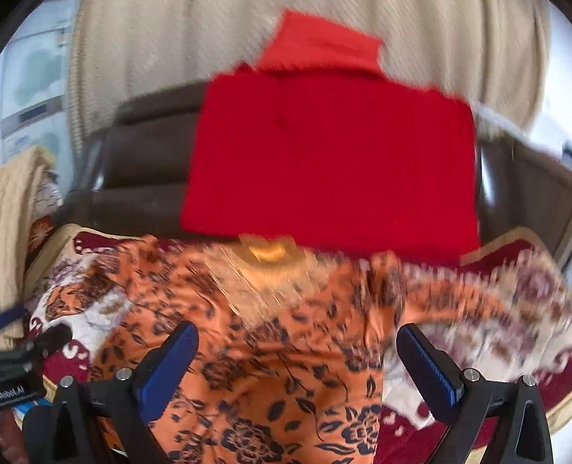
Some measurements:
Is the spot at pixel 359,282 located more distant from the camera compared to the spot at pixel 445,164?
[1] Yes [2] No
[2]

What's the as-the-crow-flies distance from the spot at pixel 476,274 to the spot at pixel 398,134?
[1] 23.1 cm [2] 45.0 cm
[2]

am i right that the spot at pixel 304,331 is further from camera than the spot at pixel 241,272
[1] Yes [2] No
[2]

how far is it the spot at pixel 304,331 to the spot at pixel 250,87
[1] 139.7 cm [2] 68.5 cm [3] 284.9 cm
[2]

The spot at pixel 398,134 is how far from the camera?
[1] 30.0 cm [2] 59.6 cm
[2]

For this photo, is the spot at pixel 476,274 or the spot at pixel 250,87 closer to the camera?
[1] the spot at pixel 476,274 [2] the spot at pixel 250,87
[1]

